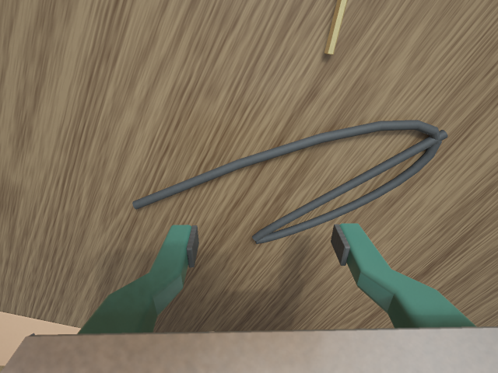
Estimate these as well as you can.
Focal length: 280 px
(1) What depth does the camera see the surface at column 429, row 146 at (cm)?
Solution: 13.5 centimetres
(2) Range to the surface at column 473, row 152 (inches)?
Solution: 5.7 inches
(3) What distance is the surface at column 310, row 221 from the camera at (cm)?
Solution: 15.5 centimetres
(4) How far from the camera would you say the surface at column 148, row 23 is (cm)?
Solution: 10.3 centimetres
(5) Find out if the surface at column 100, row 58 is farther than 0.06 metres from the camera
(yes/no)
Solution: yes
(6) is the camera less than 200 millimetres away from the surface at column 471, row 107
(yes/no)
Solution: yes
